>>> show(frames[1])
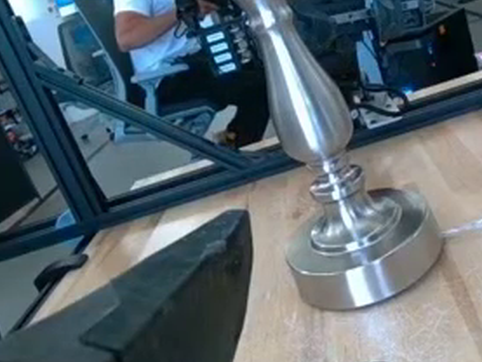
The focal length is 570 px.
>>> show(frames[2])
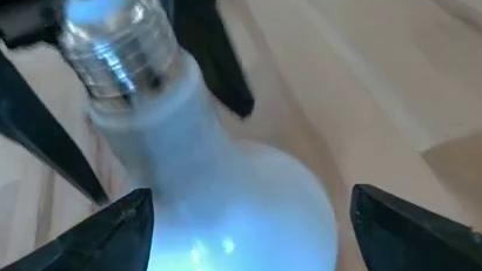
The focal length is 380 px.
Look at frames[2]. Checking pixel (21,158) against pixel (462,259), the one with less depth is pixel (462,259).
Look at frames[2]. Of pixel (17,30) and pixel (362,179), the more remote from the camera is pixel (362,179).
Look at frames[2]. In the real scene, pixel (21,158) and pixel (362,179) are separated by 22.2 centimeters, point to point.
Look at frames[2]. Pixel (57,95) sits 30.1 centimeters from the camera.
